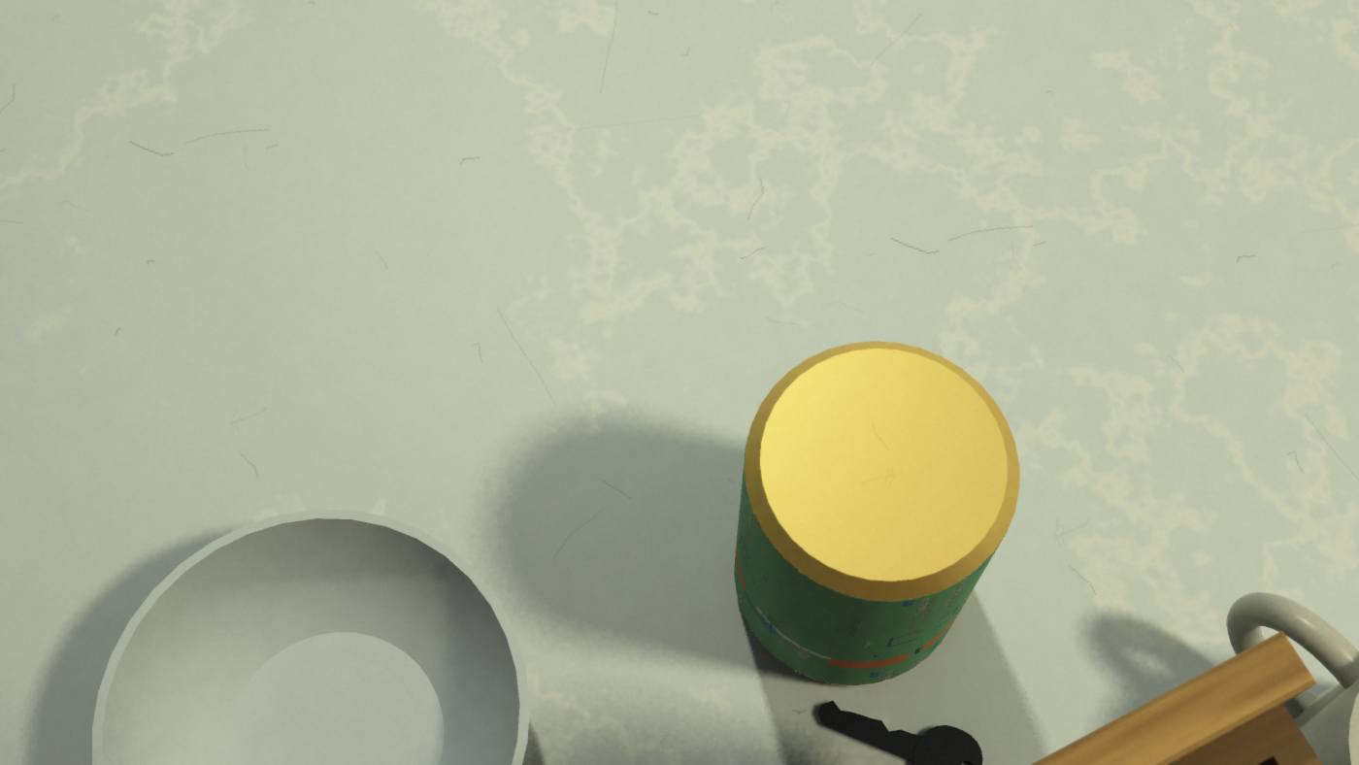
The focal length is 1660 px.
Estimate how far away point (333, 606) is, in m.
0.530
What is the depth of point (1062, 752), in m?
0.324
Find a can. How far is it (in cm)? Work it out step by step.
Location: (870, 509)
Endpoints: (741, 501), (1007, 526)
Apparent size = sqrt((1007 - 741)^2 + (526 - 501)^2) = 267 px
True size: about 7.1 cm
Depth = focal length * true size / apparent size = 1660 * 7.1 / 267 = 44.1 cm
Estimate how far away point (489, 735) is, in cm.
50.4
